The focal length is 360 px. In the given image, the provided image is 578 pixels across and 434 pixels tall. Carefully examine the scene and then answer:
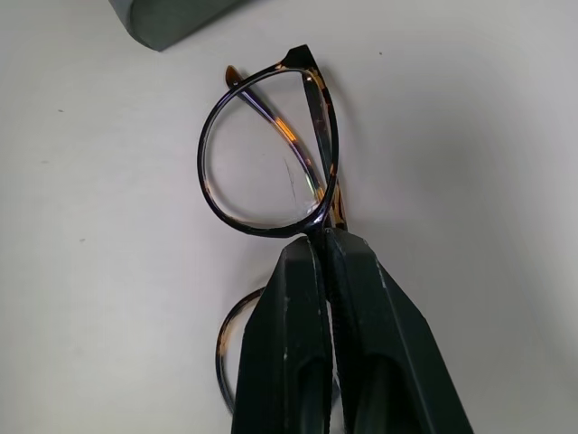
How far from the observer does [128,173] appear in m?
0.12

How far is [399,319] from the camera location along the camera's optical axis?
0.211ft

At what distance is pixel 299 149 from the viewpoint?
0.417 feet

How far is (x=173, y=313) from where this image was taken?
11.8 cm

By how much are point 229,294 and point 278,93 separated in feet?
0.24

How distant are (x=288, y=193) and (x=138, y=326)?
67mm

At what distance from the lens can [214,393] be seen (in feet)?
0.38

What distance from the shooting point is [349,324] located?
2.55 inches

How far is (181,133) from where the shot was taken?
0.13m

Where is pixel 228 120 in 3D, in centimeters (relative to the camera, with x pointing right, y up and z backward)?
(-2.0, 3.4, -12.7)

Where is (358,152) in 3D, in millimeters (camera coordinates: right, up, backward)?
(27, 23, -128)

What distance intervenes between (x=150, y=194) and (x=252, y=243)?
39 millimetres

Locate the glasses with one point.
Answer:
(261, 154)

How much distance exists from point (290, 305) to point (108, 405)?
0.09 metres

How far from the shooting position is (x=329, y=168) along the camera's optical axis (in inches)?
4.89
